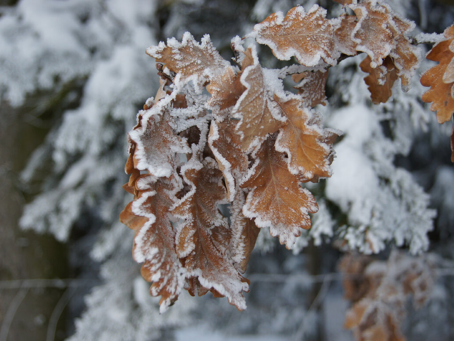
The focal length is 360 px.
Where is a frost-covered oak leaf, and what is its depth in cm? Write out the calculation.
Location: (203, 232)
Edges: (192, 157), (217, 295)
Size in pixels = √((217 - 192)² + (295 - 157)²) = 140 px
Physical size ≈ 9.5 cm
Depth = focal length × physical size / size in pixels = 360 × 9.5 / 140 = 24.4 cm
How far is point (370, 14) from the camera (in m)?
0.266
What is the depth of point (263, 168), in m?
0.248
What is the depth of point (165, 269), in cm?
22.8
